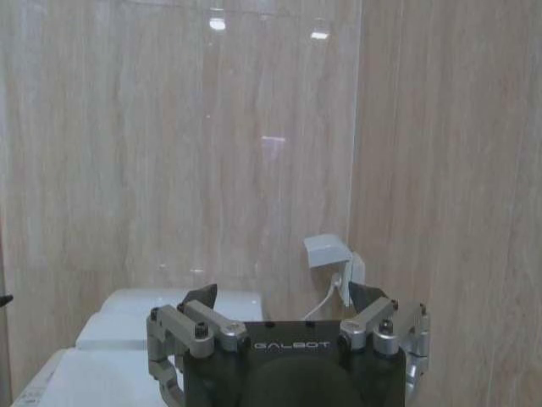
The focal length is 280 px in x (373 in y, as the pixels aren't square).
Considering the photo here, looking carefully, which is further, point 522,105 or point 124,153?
point 124,153

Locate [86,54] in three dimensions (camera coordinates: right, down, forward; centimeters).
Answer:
(-55.3, -34.4, 80.0)

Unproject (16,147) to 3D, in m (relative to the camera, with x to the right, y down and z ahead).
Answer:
(-0.769, -0.139, 0.811)

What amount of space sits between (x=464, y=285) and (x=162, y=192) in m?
0.772

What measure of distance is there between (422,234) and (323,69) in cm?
50.7

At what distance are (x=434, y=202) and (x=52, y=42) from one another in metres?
1.053

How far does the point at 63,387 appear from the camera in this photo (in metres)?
0.502

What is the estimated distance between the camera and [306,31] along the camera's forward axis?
0.838 m

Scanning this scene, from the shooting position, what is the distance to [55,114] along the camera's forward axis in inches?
31.76

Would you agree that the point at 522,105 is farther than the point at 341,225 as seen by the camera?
No

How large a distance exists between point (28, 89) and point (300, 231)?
0.875m

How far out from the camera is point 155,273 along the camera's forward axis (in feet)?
2.832

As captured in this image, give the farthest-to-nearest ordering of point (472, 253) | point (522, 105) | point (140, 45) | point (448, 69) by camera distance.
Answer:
point (140, 45), point (448, 69), point (472, 253), point (522, 105)

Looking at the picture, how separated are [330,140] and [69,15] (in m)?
0.830

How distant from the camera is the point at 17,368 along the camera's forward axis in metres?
0.863

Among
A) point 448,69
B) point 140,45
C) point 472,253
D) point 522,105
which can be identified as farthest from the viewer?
point 140,45

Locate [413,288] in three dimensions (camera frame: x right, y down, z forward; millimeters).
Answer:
(271, 114, 529)

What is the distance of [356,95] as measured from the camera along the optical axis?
854 mm

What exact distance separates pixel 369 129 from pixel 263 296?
499 mm

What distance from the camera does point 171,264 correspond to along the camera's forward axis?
863 mm

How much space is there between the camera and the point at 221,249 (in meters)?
0.868

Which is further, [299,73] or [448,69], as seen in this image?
[299,73]

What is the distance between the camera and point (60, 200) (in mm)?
827
